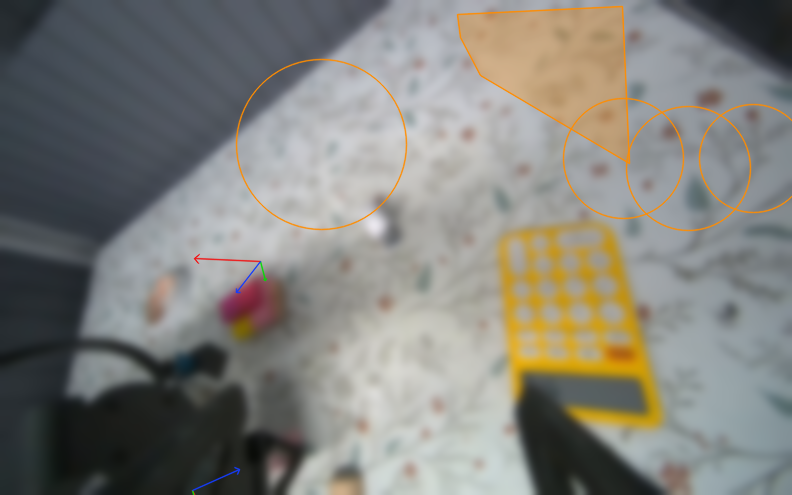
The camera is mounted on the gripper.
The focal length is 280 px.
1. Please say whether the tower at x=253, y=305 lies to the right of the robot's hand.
No
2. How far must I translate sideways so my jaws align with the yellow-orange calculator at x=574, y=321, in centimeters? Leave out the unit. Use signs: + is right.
15.1
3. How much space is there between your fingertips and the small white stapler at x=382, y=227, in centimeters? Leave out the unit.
21.0
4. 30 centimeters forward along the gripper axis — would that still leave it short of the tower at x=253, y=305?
No
